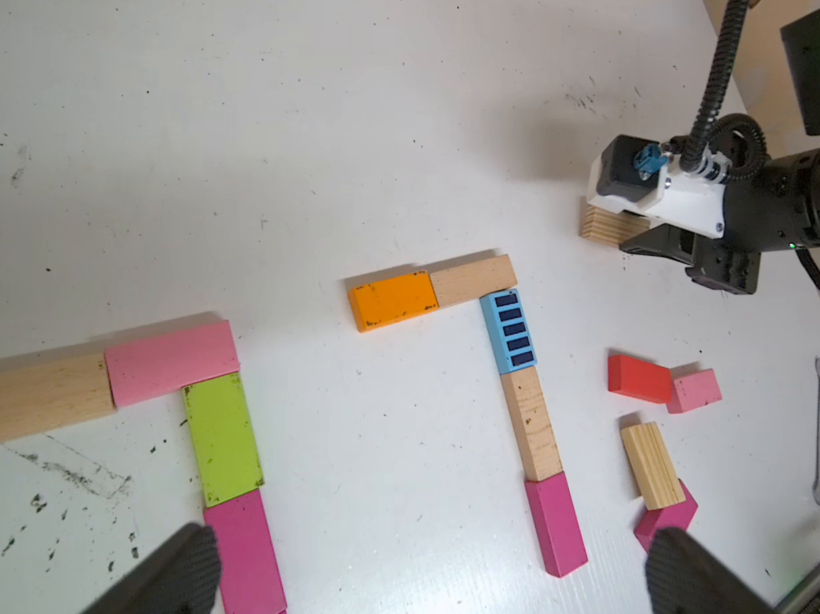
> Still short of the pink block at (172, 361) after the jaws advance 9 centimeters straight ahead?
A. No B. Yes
B. Yes
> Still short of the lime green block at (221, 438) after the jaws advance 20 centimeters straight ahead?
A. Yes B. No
B. No
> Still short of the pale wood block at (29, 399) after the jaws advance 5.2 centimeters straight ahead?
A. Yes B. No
A. Yes
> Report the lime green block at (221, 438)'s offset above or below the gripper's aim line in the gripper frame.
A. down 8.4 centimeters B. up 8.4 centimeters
A. down 8.4 centimeters
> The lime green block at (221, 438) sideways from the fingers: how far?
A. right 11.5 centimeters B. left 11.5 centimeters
B. left 11.5 centimeters
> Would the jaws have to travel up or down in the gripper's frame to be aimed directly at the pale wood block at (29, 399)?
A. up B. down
B. down
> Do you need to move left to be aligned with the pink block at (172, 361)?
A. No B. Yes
B. Yes
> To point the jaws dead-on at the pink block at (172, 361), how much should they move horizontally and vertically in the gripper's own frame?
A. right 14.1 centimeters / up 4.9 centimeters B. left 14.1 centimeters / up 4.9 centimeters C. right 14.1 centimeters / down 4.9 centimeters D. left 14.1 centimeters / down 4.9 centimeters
D. left 14.1 centimeters / down 4.9 centimeters
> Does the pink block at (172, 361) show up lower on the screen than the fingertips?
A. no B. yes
A. no
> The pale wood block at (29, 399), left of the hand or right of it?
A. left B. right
A. left
